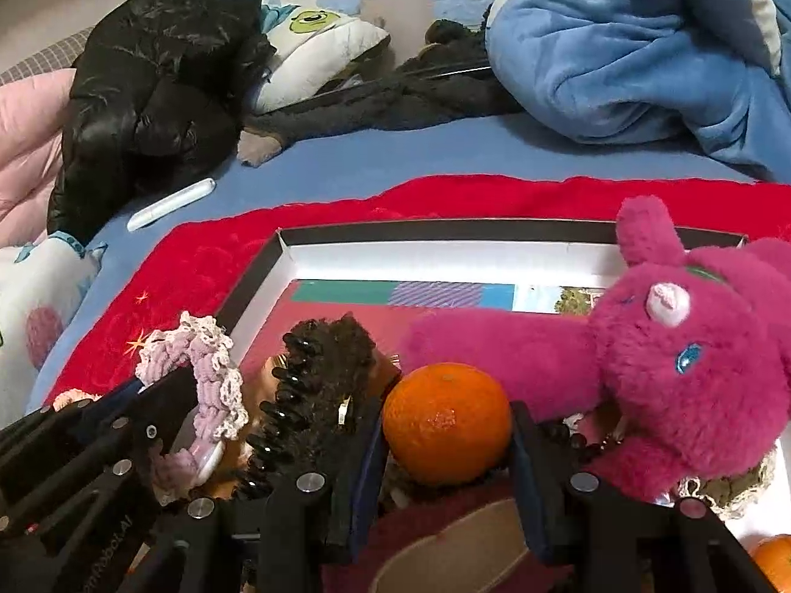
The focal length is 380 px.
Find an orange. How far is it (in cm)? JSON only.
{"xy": [446, 420], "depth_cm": 9.7}
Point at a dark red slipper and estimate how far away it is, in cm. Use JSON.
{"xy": [446, 566], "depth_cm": 8.1}
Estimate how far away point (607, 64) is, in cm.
30.0
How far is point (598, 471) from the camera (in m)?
0.100
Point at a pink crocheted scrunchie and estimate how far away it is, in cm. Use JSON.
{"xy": [215, 383], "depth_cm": 12.8}
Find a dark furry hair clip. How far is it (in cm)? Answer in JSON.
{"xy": [319, 383], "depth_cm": 11.4}
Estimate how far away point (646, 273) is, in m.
0.119
